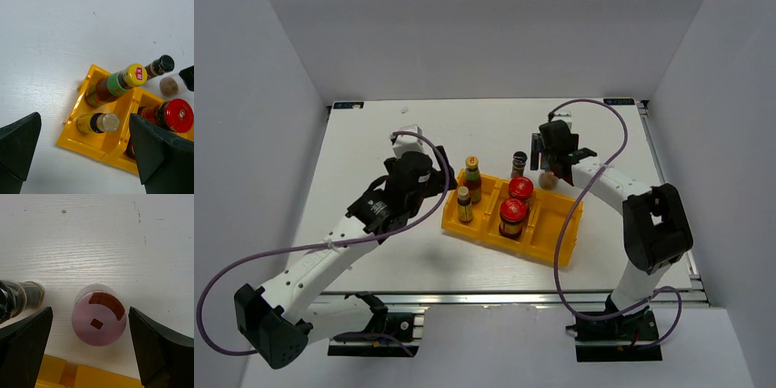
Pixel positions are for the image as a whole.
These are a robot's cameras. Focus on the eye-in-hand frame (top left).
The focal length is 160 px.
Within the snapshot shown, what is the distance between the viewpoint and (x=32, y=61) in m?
0.369

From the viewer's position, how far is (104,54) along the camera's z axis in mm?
437

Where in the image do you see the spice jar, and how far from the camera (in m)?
(163, 64), 0.359 m

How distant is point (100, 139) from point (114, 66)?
0.655 ft

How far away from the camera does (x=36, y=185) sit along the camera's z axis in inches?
12.69

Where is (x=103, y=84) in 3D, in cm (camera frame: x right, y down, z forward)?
(1.1, -2.3, 29.0)

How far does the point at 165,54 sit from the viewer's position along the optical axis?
20.09 inches

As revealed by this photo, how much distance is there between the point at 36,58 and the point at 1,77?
0.091 metres

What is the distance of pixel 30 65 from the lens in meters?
0.365

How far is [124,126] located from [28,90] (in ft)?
0.748

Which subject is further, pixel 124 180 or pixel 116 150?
pixel 124 180

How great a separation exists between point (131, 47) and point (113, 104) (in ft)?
0.611

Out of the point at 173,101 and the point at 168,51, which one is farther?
the point at 168,51

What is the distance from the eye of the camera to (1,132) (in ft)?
0.304

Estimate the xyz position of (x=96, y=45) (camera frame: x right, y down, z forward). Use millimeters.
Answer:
(-3, -141, 433)

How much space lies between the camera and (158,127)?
106 millimetres

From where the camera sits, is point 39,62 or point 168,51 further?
point 168,51

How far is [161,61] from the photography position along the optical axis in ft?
1.176
